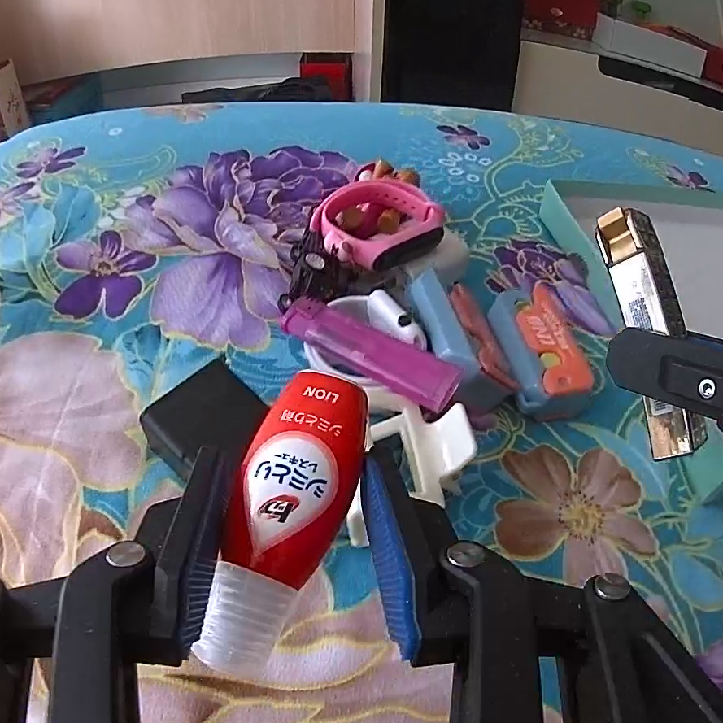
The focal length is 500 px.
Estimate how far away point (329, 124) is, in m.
0.415
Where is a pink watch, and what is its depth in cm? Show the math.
Pixel: (417, 237)
Opposite edges: (319, 205), (439, 242)
Size in the image = sqrt((439 - 319)**2 + (242 - 205)**2) = 126 px
Actual size ~ 6.5 cm
Depth = focal length * actual size / size in the image = 500 * 6.5 / 126 = 25.8 cm
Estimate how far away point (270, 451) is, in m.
0.116
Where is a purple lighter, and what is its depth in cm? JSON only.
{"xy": [412, 373], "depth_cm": 18.8}
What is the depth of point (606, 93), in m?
1.146
